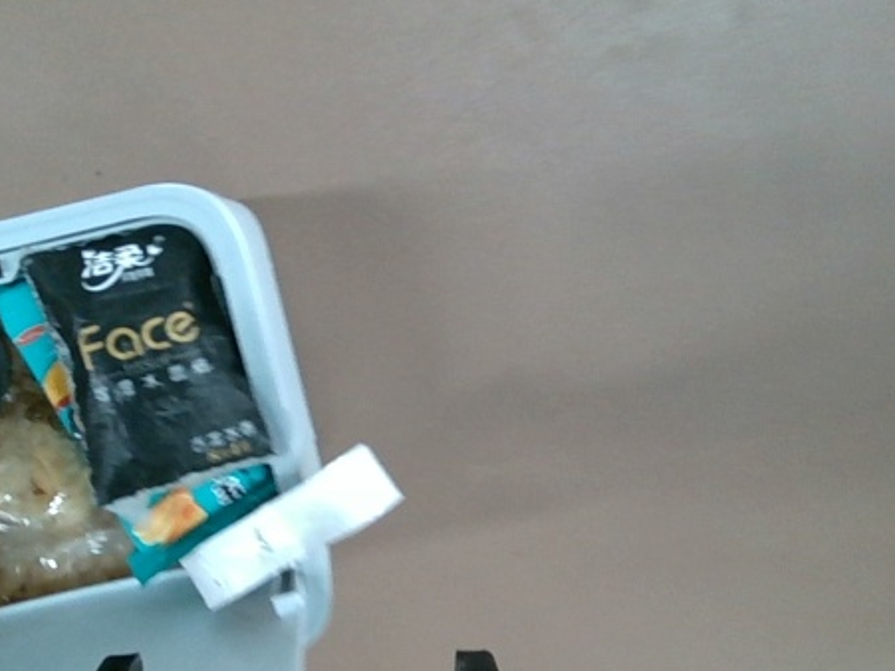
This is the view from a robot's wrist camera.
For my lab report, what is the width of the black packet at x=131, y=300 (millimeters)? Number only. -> 44
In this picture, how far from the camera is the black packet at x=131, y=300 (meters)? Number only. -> 0.20
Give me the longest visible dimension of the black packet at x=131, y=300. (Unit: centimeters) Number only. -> 7
